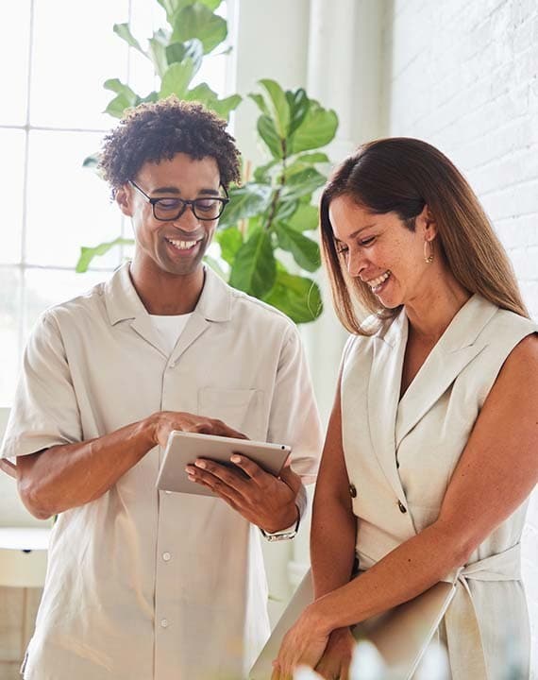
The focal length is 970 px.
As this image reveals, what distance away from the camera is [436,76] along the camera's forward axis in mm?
3010

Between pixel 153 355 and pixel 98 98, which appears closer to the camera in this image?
pixel 153 355

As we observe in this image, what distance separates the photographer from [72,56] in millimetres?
4039

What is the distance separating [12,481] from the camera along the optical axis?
381cm

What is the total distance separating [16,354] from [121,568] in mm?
2322

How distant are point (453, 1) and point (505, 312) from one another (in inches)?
61.7

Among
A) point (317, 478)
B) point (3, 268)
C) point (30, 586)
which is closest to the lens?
point (317, 478)

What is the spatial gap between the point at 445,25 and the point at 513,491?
1.84 meters

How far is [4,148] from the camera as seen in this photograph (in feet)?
13.2

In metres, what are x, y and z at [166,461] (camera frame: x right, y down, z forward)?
(-0.18, 0.21, 1.67)

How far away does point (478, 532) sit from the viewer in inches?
59.7

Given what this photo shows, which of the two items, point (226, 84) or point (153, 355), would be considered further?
point (226, 84)

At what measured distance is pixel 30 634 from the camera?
360cm

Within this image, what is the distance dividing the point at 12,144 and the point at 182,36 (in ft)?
3.63

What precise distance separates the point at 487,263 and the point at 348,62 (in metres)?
2.19

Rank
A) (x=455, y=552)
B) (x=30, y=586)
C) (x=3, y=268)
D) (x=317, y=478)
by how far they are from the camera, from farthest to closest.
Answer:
(x=3, y=268)
(x=30, y=586)
(x=317, y=478)
(x=455, y=552)

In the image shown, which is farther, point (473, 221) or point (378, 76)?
point (378, 76)

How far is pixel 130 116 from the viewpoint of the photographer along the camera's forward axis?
6.77ft

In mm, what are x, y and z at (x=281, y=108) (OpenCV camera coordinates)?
(41, -753, 3166)

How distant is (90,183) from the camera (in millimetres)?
4066

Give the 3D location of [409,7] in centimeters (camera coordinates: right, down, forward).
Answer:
(48, -114, 335)

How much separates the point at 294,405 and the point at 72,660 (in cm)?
65

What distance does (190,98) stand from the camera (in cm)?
312
